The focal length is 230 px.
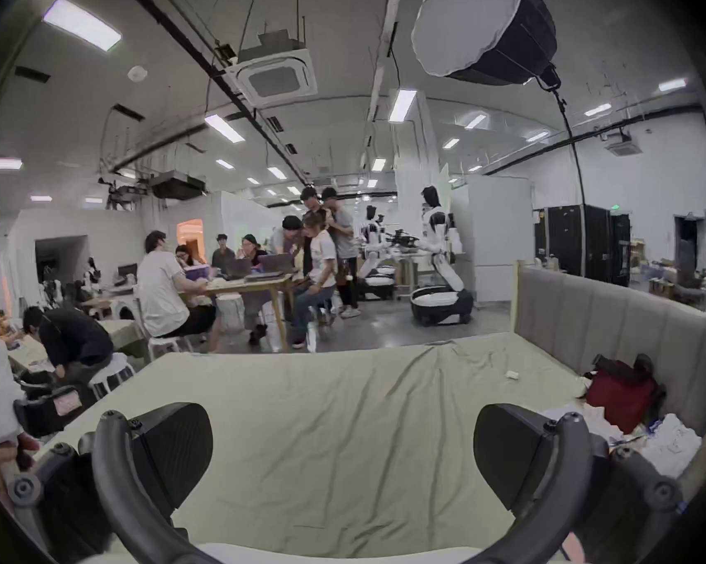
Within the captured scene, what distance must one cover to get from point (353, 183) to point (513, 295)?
300.83 inches

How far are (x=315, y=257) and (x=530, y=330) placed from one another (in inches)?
79.21

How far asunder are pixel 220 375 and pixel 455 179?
7.43 meters

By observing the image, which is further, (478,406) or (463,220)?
(463,220)

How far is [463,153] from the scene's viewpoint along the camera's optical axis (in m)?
6.31

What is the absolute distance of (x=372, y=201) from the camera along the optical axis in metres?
7.22

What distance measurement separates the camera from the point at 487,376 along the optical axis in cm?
73.6

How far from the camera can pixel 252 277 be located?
6.096 ft

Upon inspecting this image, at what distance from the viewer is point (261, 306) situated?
96.07 inches

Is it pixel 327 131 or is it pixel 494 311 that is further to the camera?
pixel 327 131

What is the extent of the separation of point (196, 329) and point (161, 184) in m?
5.75

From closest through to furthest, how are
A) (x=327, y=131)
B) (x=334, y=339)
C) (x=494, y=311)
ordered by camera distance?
(x=334, y=339) → (x=494, y=311) → (x=327, y=131)

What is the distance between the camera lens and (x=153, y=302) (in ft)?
4.21

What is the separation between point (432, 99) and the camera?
5.08 m

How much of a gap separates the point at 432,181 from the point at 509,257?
344.2 centimetres

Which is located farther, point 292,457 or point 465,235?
point 465,235

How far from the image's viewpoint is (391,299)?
3.77 meters

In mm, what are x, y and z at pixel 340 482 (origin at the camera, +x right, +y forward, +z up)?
(-23, 397, -448)

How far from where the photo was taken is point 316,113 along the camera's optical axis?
18.207 ft

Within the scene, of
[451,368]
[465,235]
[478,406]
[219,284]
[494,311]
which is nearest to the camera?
[478,406]

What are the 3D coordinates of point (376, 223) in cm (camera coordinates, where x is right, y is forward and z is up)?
(37.9, 371.7, 94.4)

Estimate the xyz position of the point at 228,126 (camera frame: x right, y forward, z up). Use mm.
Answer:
(-2209, 3248, 2843)

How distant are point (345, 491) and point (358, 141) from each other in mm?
8222
